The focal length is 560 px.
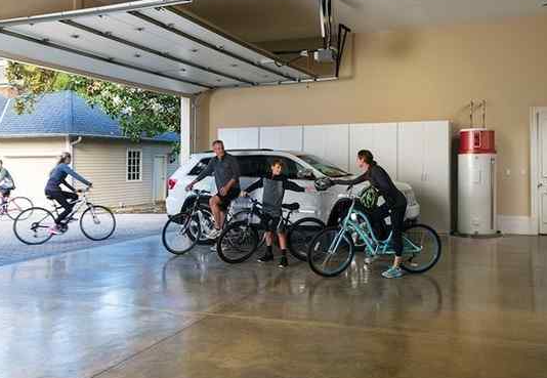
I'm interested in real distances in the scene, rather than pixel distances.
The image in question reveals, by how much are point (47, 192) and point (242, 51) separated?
4.37 metres

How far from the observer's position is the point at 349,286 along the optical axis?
659cm

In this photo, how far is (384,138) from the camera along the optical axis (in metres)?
12.2

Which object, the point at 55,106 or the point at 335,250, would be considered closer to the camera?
the point at 335,250

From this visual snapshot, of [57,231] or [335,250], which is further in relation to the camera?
[57,231]

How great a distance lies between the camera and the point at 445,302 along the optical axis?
5772 mm

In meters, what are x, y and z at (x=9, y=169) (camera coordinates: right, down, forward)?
(-9.69, -0.71, 20.49)

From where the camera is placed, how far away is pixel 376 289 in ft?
21.0

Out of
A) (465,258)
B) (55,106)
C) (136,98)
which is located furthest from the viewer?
(55,106)

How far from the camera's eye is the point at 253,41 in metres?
13.9

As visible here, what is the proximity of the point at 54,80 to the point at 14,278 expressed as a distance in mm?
13792

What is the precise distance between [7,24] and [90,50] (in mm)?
2085

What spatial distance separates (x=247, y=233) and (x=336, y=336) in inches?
154

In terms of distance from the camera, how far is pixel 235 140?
45.2 feet

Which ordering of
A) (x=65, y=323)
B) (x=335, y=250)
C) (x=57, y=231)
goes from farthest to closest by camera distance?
1. (x=57, y=231)
2. (x=335, y=250)
3. (x=65, y=323)

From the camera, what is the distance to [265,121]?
45.8 ft

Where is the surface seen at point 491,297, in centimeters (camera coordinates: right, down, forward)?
(234, 117, 601)

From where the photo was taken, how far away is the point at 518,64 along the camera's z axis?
1171 centimetres

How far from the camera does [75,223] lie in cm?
1378

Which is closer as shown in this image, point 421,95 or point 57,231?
point 57,231

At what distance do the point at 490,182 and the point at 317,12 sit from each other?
4.95 meters

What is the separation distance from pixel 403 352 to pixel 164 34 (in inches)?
251

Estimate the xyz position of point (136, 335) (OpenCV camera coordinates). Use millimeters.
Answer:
(-1147, 1229, 4668)
